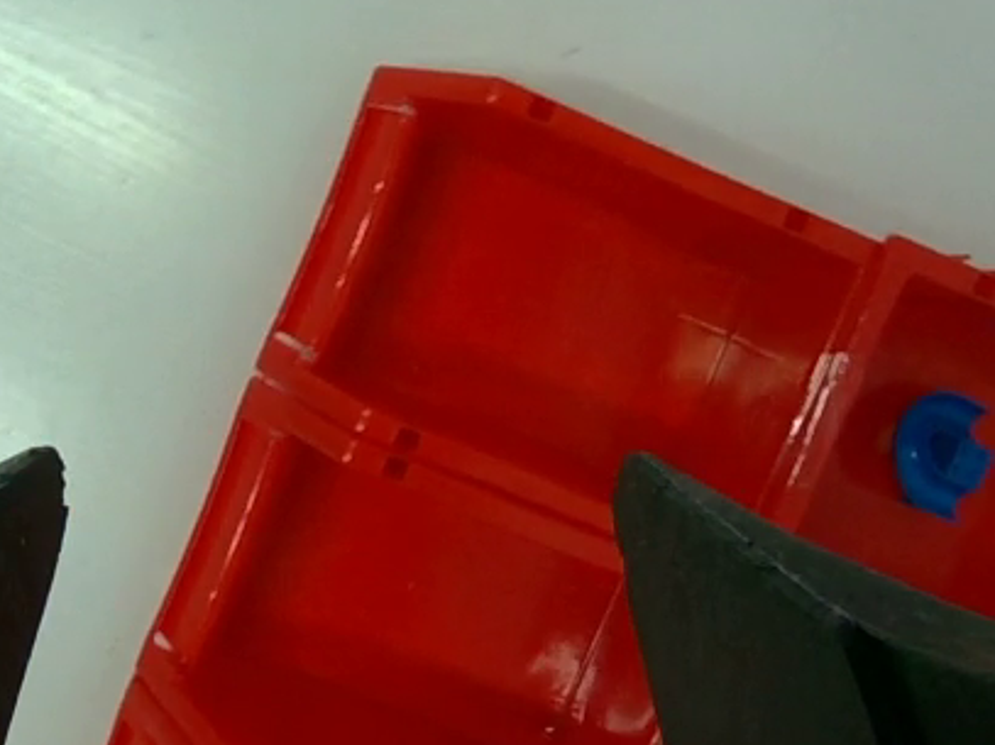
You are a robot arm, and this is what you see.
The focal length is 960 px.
Prompt: For my lab report, what is the width of the small blue plastic brick located at (939, 455)? A rough figure will do.
Response: 35 mm

Prompt: What's the depth of the red tray located at (389, 736) in this frame? A rough figure will do.
Response: 362 mm

Prompt: I'd like the distance from the camera to the small blue plastic brick located at (939, 455). A rough figure will do.
Response: 369 mm

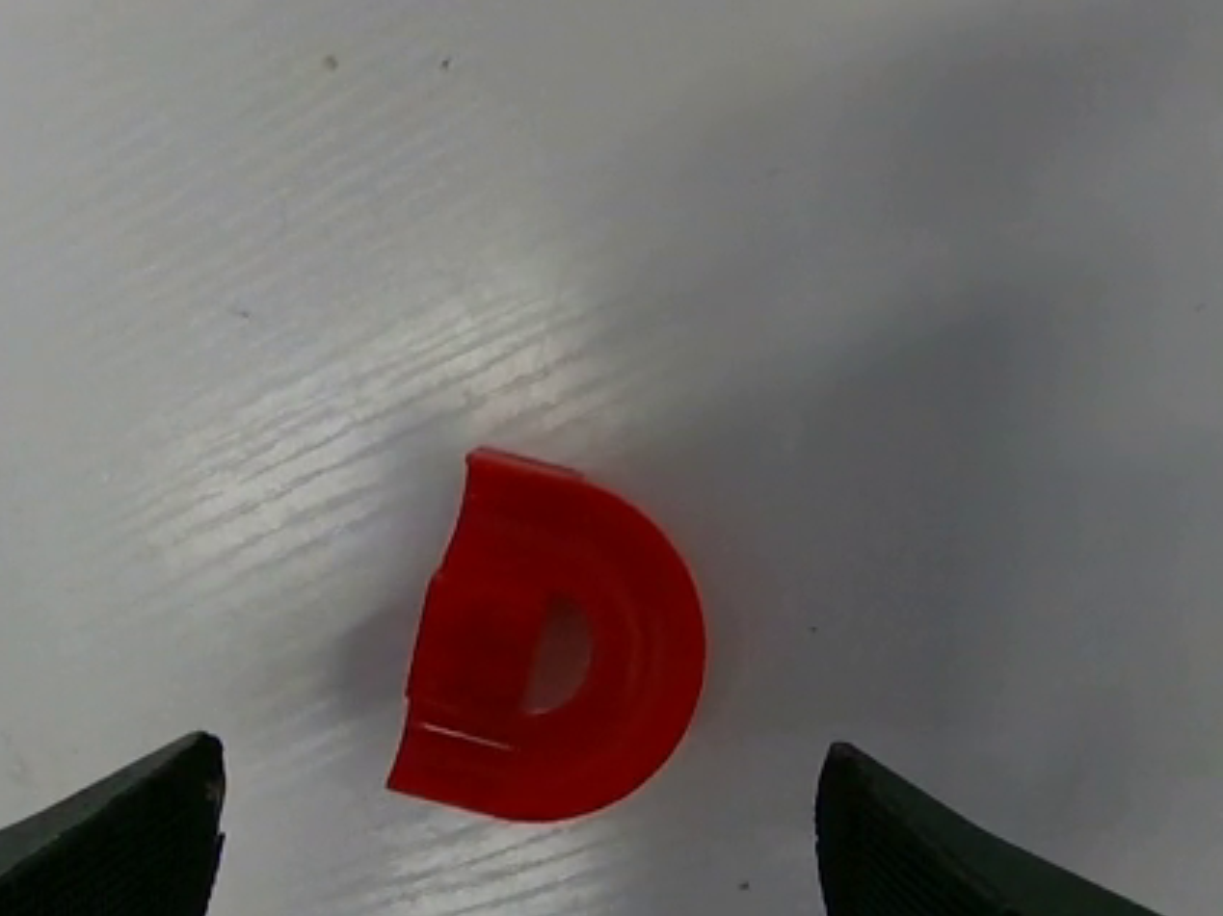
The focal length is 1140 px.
Prompt: For my lab report, what is the width of the red curved lego? A rough figure will do.
Response: 40 mm

Prompt: What's the depth of the red curved lego in this frame? A rough figure will do.
Response: 157 mm

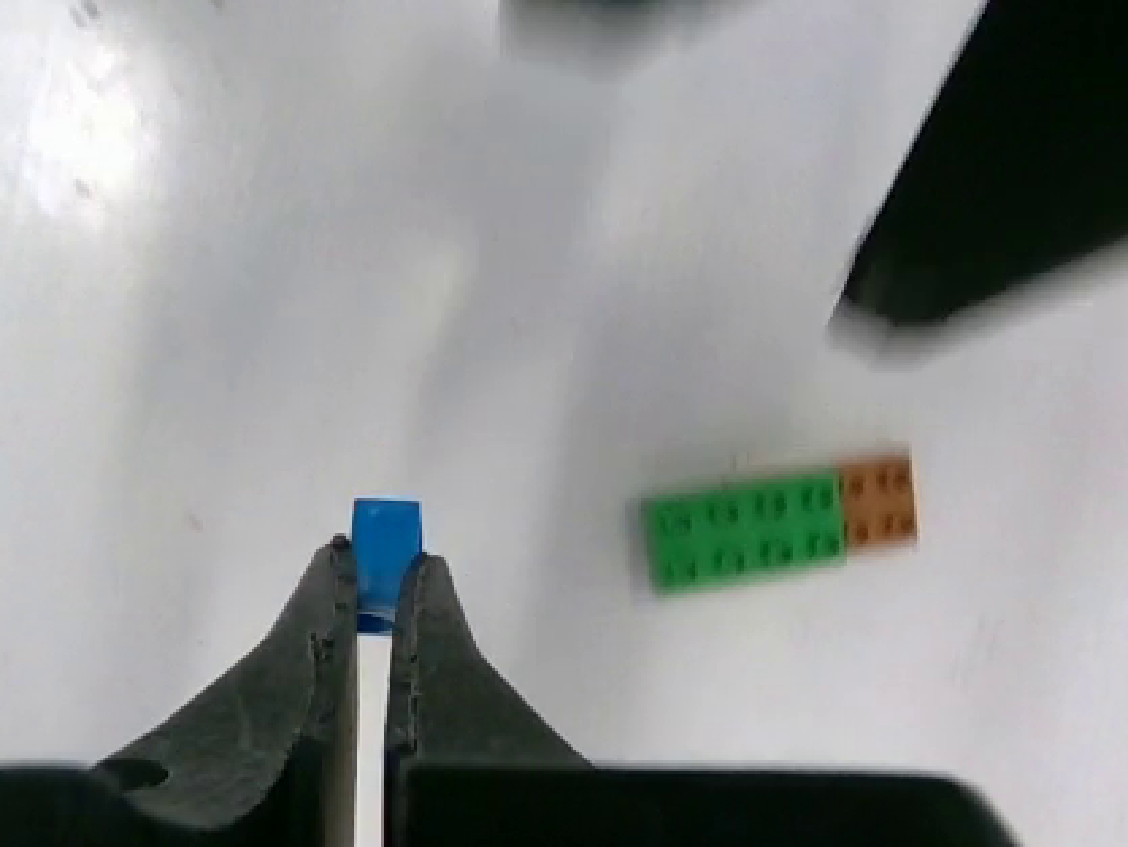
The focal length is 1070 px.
Prompt: For my lab report, what is the width of the green brick located at (769, 526)? A rough figure will do.
Response: 30 mm

Prompt: What's the depth of the green brick located at (769, 526) in this frame? A rough figure will do.
Response: 344 mm

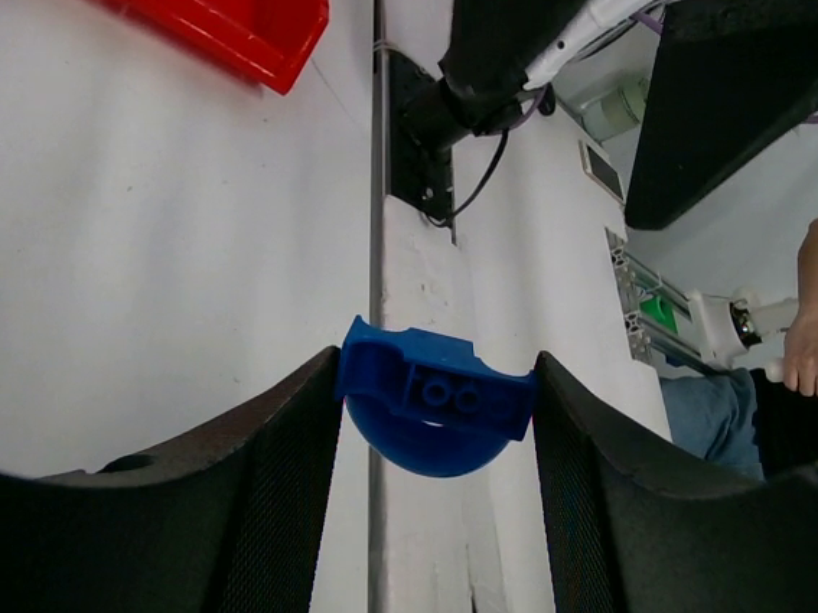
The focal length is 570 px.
Prompt: For my lab report, what is the width of the blue lego? A rough figure will do.
Response: 46 mm

Prompt: What's the depth of the blue lego in this frame? A rough figure will do.
Response: 134 mm

